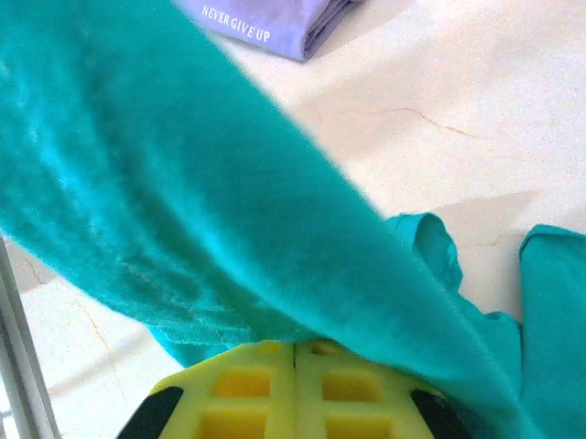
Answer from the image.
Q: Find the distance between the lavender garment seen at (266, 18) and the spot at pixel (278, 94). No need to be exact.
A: Best guess: 101 mm.
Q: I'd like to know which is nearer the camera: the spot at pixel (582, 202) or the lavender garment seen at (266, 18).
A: That would be the spot at pixel (582, 202).
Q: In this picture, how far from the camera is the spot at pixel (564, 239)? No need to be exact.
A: I'd say 245 mm.
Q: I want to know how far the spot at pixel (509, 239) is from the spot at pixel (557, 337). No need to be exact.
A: Around 94 mm.
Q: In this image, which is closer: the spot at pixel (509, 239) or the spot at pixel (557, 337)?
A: Pretty sure it's the spot at pixel (557, 337).
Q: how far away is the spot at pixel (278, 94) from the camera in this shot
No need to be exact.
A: About 404 mm from the camera.
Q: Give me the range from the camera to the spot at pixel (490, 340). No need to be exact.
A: I'd estimate 202 mm.
